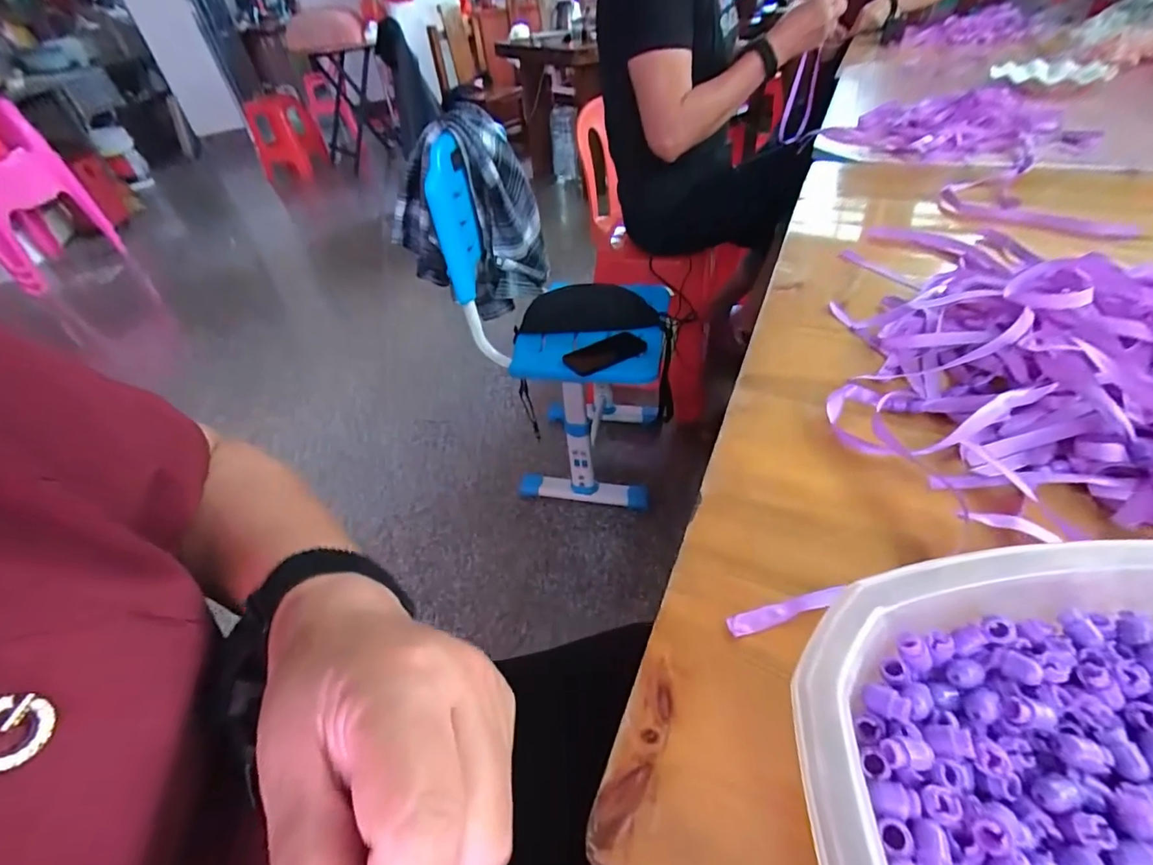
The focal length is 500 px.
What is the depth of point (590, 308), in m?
1.049
